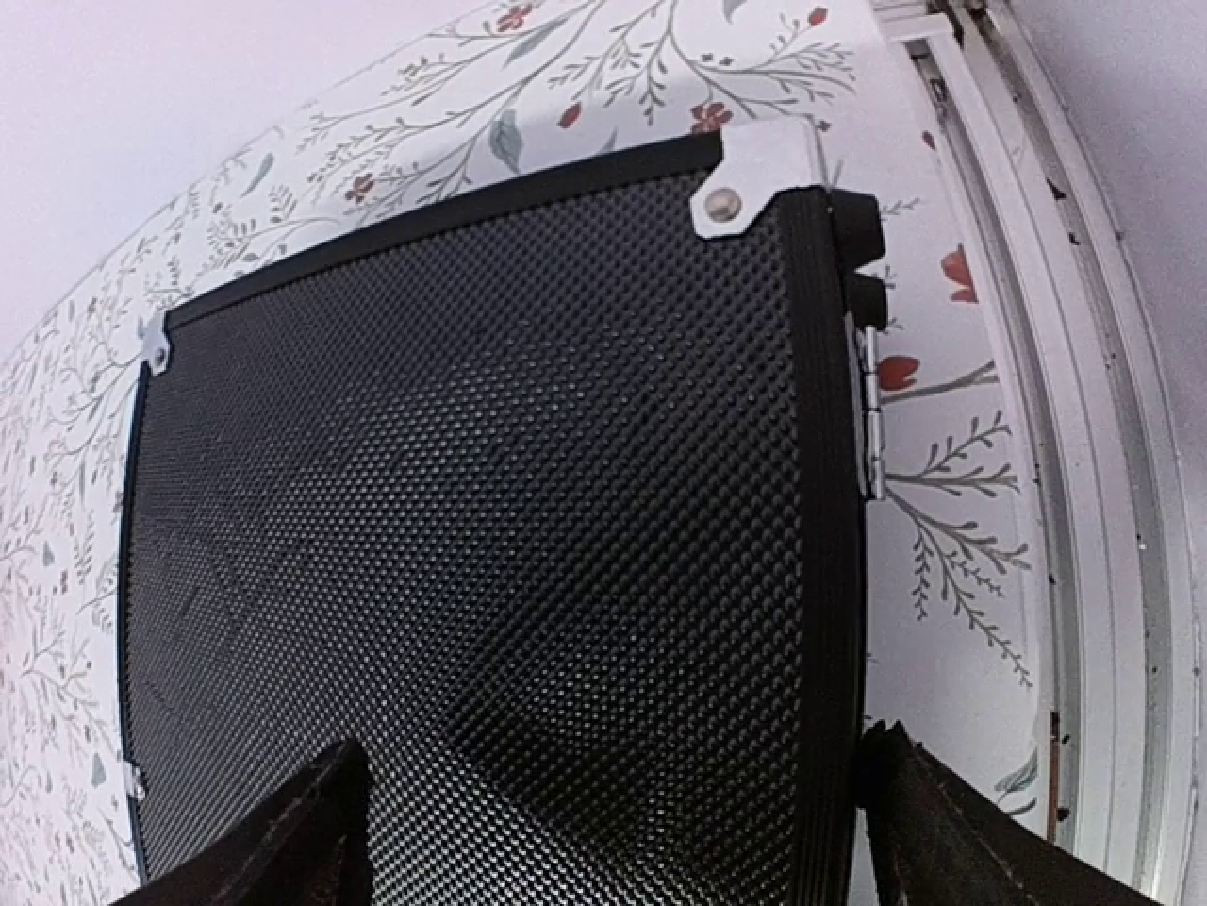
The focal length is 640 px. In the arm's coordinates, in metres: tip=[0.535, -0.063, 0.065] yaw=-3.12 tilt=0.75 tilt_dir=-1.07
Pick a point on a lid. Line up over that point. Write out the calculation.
Lid: pixel (604, 859)
Where the gripper would land: (614, 778)
Gap right in the image ≈ 0.012 m
Gap up in the image ≈ -0.001 m
Image right, in the arm's axes = (cos(yaw), sin(yaw)) = (cos(-3.12), sin(-3.12)) = (-1.000, -0.022)
Image up, in the arm's axes = (-sin(yaw), cos(yaw)) = (0.022, -1.000)
Move = gap right × image right + gap up × image up = 0.012 × (-1.000, -0.022) + (-0.001) × (0.022, -1.000) = (-0.012, 0.001) m
Goal = tip + move = (0.535, -0.063) + (-0.012, 0.001) = (0.523, -0.062) m
Length of the move = √((-0.012)² + 0.001²) = 0.012 m
Lined up already (within 0.02 m)? 0.012 < 0.02, so yes
